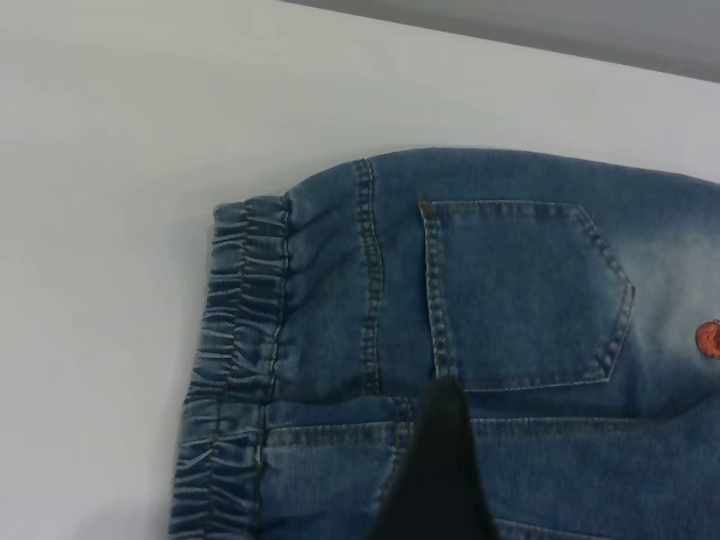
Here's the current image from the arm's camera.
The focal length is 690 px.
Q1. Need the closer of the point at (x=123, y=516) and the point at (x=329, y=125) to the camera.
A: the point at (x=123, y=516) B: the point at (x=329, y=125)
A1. A

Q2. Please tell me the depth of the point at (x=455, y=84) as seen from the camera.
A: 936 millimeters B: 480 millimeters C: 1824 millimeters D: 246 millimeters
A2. B

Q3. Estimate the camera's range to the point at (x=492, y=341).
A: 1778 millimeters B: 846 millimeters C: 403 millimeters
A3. C

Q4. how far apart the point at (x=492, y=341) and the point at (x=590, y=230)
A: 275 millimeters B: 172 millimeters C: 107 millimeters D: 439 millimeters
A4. C

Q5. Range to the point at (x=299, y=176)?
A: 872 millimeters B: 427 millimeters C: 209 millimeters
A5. B

